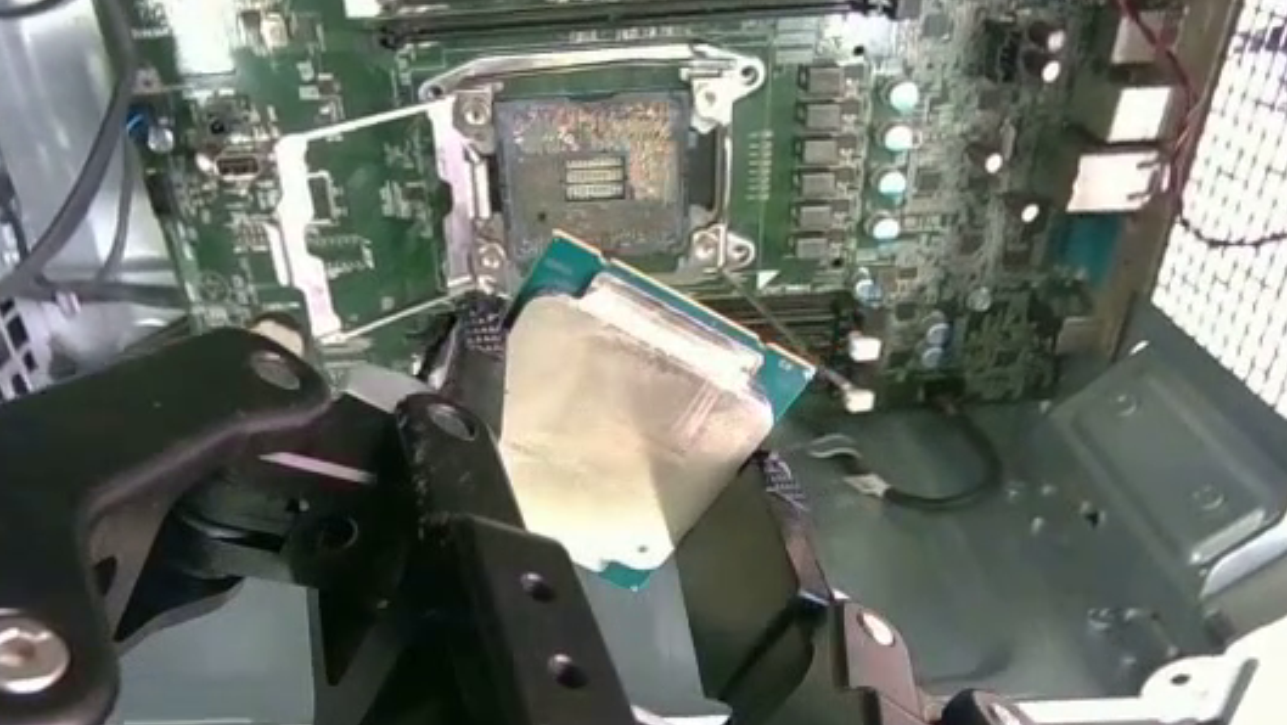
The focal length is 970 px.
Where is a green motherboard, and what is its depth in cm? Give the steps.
Position in the image: (830, 120)
Opposite edges: (142, 156), (1151, 156)
Apparent span = 1151 - 142 = 1009 px
Real span ≈ 30.0 cm
Depth = focal length × real span / apparent span = 970 × 30.0 / 1009 = 28.8 cm
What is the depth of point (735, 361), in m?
0.141
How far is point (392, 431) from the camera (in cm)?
11.2
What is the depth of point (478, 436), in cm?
11.2
